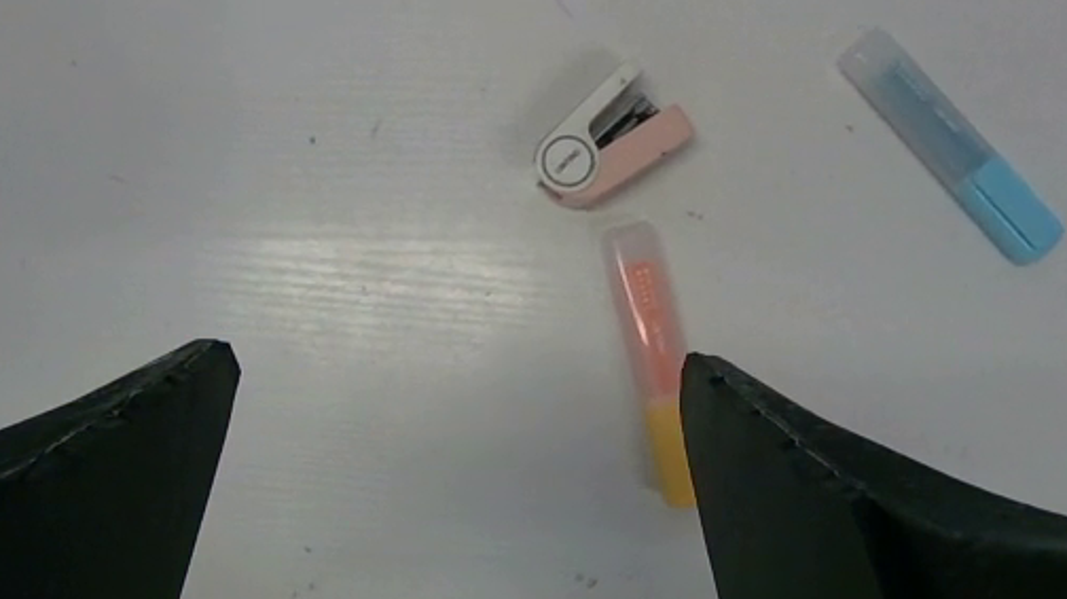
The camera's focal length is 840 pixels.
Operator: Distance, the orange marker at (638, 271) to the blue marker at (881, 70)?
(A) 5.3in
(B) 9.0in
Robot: A
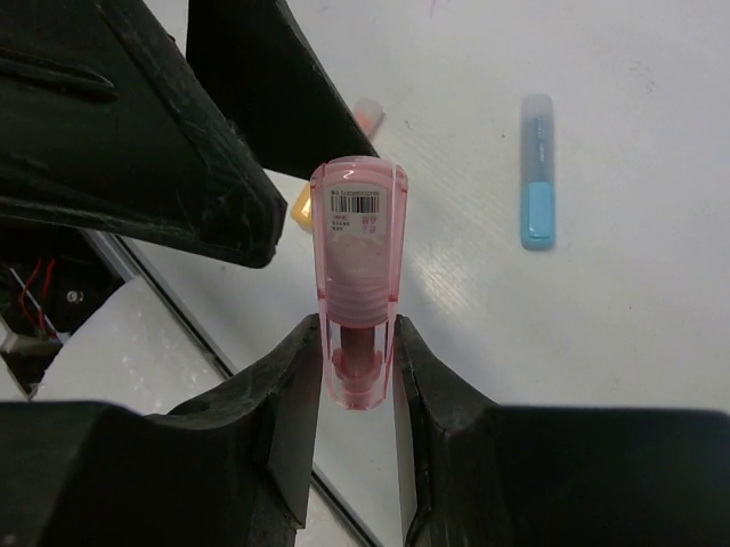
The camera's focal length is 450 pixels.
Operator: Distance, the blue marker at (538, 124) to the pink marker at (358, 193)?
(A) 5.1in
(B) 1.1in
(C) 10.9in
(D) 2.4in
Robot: C
